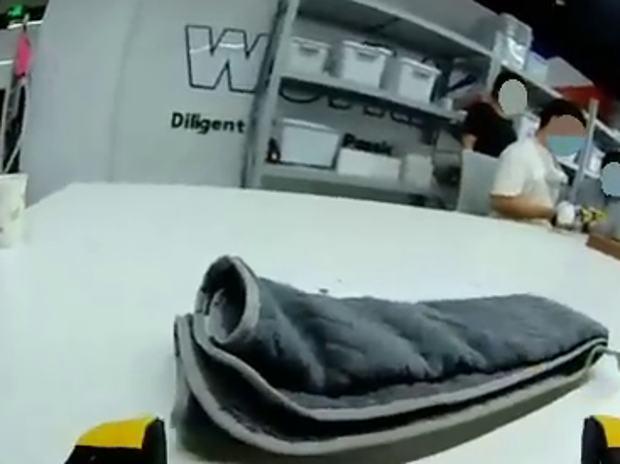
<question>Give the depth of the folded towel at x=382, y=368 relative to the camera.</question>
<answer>approx. 0.188 meters</answer>
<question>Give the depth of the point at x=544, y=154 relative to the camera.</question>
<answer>approx. 1.352 meters</answer>
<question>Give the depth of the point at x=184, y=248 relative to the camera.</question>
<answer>approx. 0.444 meters</answer>
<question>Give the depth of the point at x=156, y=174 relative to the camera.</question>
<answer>approx. 2.345 meters</answer>
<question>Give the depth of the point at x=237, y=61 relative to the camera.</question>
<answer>approx. 2.294 meters</answer>
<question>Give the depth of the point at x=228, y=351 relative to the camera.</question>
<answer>approx. 0.164 meters</answer>
